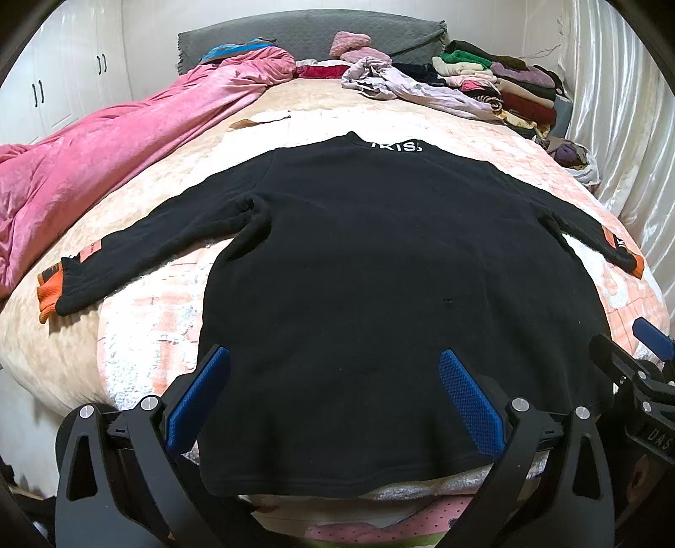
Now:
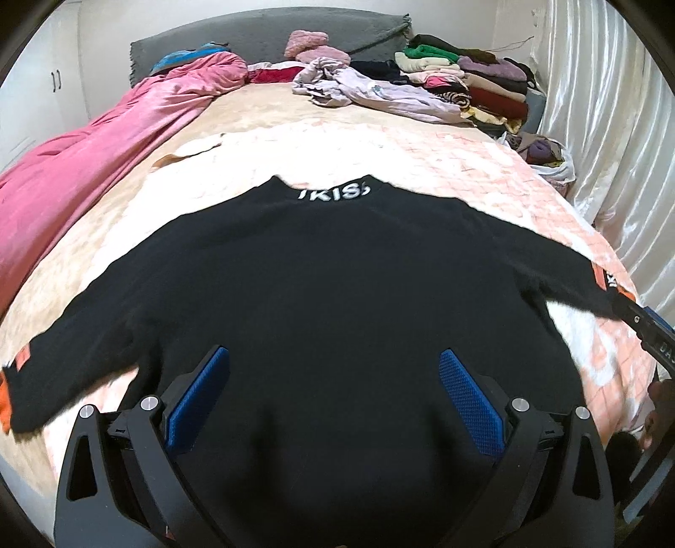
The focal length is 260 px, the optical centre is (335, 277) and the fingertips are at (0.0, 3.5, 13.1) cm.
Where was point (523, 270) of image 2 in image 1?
[540, 205]
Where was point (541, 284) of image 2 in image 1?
[555, 216]
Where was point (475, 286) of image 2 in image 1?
[503, 208]
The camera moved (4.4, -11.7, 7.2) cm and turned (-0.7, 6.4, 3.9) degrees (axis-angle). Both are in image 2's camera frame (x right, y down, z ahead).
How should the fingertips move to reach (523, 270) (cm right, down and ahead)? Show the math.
Match in image 1: (540, 205)
Lens distortion: too large to triangulate
Depth ≈ 23.6 cm
Right of the camera ≈ 21.3 cm
Down from the camera ≈ -0.8 cm
Offset = (right, down, depth) − fingertips = (21.3, -0.8, 23.6) − (0.0, 3.5, 13.1) = (21.3, -4.3, 10.5) cm
Would the fingertips close on that exact spot? no
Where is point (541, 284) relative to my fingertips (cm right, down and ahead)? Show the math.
Match in image 1: (555, 216)
Lens distortion: too large to triangulate
Depth ≈ 21.9 cm
Right of the camera ≈ 22.8 cm
Down from the camera ≈ 0.8 cm
Offset = (right, down, depth) − fingertips = (22.8, 0.8, 21.9) − (0.0, 3.5, 13.1) = (22.8, -2.7, 8.8) cm
Would the fingertips close on that exact spot? no
